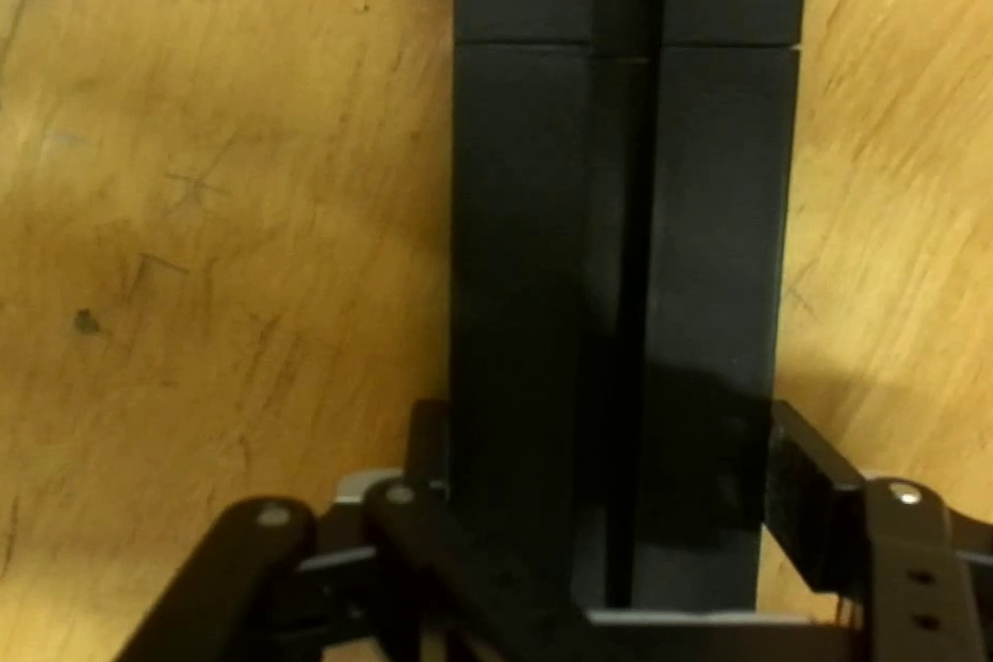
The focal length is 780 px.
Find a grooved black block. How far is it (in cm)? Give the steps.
Position in the image: (726, 85)
Endpoints: (645, 324), (774, 331)
Size in pixels = sqrt((774 - 645)^2 + (331 - 324)^2) = 129 px
Real size: about 2.5 cm
Depth = focal length * real size / size in pixels = 780 * 2.5 / 129 = 15.1 cm
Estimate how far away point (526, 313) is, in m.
0.150
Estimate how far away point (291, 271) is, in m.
0.162
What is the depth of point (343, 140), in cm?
15.8
